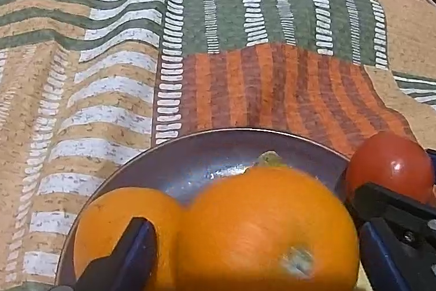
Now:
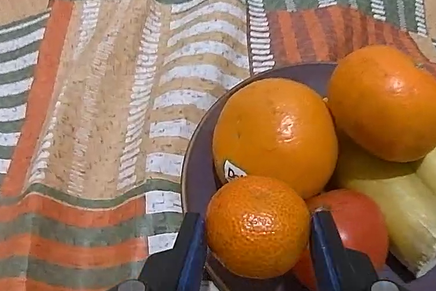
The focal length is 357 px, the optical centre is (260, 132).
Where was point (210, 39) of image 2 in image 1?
[104, 103]
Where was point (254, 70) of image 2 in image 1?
[156, 136]
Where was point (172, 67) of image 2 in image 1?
[61, 140]
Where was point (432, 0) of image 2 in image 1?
[398, 22]
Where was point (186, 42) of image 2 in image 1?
[80, 106]
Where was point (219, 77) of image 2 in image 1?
[109, 152]
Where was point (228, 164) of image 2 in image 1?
hidden
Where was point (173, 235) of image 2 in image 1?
out of view
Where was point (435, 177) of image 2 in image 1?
out of view
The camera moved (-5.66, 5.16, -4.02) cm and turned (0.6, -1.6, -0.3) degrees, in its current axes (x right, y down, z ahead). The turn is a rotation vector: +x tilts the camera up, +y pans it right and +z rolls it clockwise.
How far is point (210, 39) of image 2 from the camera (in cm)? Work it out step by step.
Same point in image 1: (104, 103)
Lens distortion: too large to triangulate
Estimated depth: about 25.5 cm
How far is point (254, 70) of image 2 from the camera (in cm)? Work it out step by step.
Same point in image 1: (156, 136)
Lens distortion: small
With the camera's turn undone = (156, 136) rotated by (-0.6, 1.6, 0.3) degrees = (167, 139)
Shift in x = 167 - 254 = -87 px
Pixels from centre = 167 - 260 = -93 px
Depth = (focal length * move right - pixels from centre * move ahead) / shift = (357 * (-5.66) - (-93) * (-4.02)) / (-87) = (-2020.62 - 373.86) / (-87) = -2394.48 / (-87) = 27.5 cm
